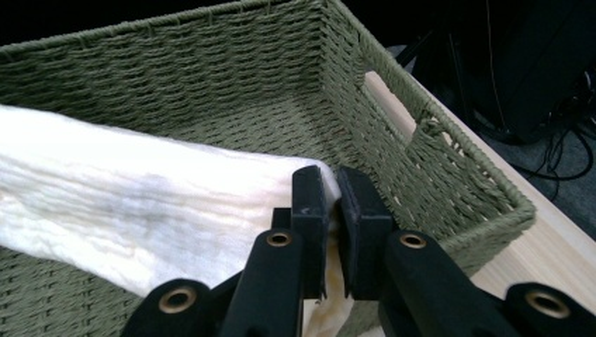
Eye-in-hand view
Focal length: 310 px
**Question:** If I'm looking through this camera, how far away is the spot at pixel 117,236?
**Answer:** About 5.3in.

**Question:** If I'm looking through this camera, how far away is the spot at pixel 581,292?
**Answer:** About 9.1in.

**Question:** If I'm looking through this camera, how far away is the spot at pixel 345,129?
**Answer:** About 13.0in.

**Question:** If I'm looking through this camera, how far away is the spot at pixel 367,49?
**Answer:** About 9.5in.

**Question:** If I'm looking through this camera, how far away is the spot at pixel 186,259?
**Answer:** About 4.9in.

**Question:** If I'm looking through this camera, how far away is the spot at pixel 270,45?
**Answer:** About 12.2in.

